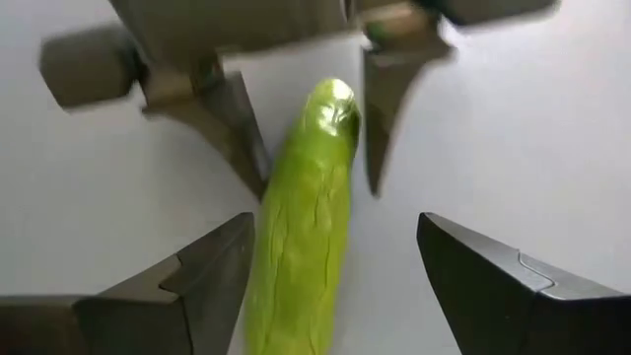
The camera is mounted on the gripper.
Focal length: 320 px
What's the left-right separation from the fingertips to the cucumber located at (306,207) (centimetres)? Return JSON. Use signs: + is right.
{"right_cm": -1.5}
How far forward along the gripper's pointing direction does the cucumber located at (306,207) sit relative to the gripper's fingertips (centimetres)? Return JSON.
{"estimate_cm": 2.1}
